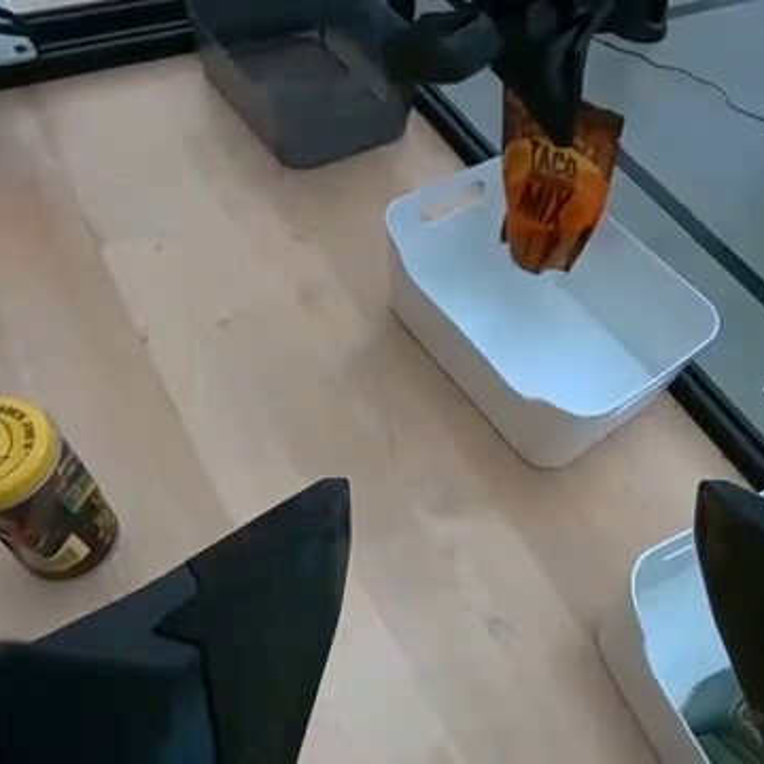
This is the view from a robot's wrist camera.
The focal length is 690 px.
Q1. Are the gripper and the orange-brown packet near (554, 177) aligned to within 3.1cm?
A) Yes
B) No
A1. B) No

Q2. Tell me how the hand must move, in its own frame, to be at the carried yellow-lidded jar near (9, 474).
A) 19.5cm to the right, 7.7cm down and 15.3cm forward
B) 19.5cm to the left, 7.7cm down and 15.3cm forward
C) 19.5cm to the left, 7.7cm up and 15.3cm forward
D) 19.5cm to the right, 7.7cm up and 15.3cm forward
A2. B) 19.5cm to the left, 7.7cm down and 15.3cm forward

